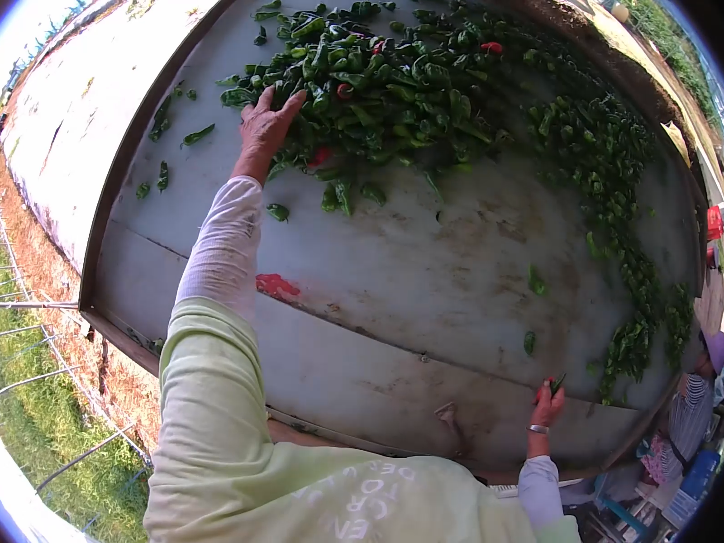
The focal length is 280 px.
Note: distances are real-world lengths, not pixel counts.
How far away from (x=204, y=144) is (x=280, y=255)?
0.902 feet

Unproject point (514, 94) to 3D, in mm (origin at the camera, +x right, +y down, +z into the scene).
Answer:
(322, -362, 421)

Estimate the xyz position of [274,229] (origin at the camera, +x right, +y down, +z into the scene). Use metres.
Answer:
(-0.142, -0.068, 0.432)

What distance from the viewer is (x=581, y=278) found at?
453mm

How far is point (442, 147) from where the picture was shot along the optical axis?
41.3 centimetres

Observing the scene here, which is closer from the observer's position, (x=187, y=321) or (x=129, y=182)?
(x=187, y=321)

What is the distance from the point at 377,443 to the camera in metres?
0.435

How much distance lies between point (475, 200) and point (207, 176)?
0.480m

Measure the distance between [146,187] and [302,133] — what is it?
34.5 centimetres

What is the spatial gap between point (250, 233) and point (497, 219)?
396 mm

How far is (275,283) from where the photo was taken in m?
0.439

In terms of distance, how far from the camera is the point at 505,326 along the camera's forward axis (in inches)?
17.84

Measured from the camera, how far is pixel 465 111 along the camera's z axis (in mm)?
382

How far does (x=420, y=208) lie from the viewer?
0.440 metres

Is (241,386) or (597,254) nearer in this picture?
(241,386)

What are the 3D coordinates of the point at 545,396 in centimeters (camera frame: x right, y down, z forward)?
(34.8, 23.0, 39.6)

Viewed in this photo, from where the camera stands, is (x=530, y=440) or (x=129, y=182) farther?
(x=129, y=182)

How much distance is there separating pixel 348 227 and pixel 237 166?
197 mm

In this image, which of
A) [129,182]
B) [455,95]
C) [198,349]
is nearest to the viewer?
[198,349]

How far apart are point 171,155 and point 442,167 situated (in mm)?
517

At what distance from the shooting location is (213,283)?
9.43 inches

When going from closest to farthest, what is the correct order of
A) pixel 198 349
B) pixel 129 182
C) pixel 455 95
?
pixel 198 349 < pixel 455 95 < pixel 129 182

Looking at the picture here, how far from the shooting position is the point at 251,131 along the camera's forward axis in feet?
1.080
